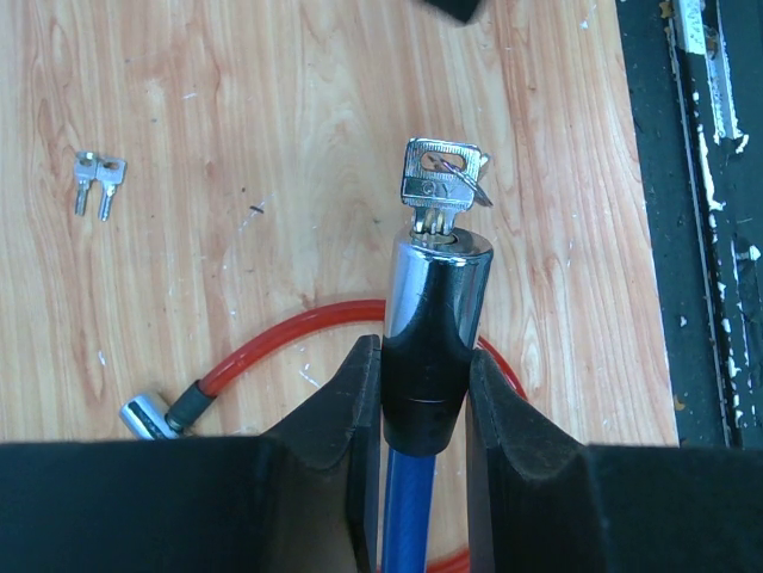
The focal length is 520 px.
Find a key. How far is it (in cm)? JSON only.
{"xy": [112, 166], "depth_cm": 33.5}
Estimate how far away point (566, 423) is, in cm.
29.3
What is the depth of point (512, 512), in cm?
6.5
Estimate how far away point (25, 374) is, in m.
0.343
